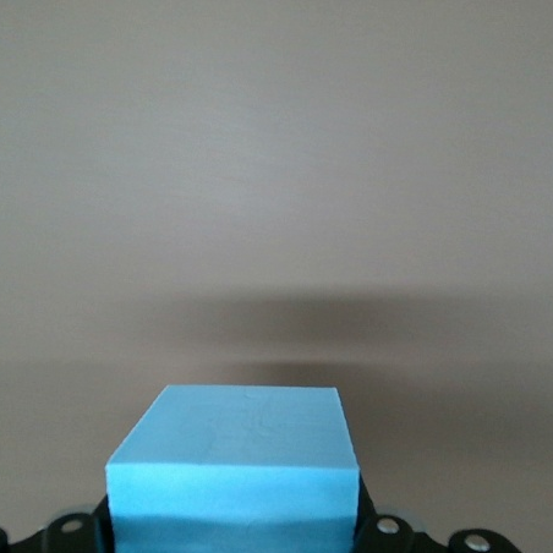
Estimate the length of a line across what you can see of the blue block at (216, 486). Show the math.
Actual span ≈ 6.4 cm
Opposite edges: (108, 486), (357, 486)
Span in pixels = 357 − 108 = 249 px
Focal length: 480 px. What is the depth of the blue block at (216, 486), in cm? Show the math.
Distance = focal length × actual span ÷ span in pixels = 480 × 6.4 ÷ 249 = 12.3 cm
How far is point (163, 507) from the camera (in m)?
0.122
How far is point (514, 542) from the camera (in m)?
0.297
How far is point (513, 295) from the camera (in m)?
0.272
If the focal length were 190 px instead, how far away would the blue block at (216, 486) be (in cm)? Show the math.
Distance = focal length × actual span ÷ span in pixels = 190 × 6.4 ÷ 249 = 4.9 cm
